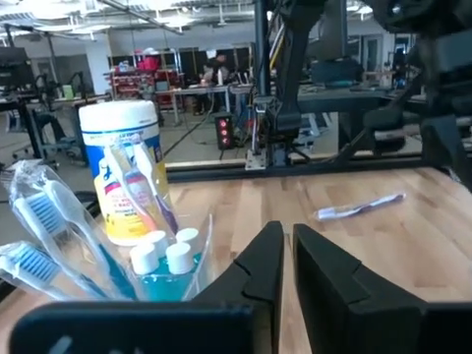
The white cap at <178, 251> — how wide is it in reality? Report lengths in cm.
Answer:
2.3
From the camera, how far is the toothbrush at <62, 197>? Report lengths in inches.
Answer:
8.3
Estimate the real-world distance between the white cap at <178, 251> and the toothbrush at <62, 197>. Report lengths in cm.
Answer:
11.7
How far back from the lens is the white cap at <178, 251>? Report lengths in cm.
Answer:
29.8
